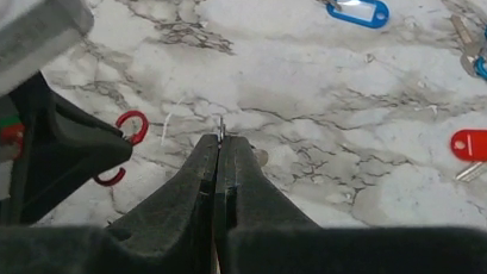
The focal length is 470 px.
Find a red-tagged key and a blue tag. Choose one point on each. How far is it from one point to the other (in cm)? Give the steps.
Red-tagged key: pixel (470, 144), depth: about 31.2 cm
Blue tag: pixel (367, 12), depth: about 36.2 cm
Gap across the image: about 11.2 cm
Depth gap = 36.2 - 31.2 = 5.0 cm
Total distance = sqrt(gap across the image^2 + depth gap^2) = sqrt(11.2^2 + 5.0^2) = 12.3 cm
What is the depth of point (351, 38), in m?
0.358
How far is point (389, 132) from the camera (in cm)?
32.5
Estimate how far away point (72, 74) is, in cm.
37.0
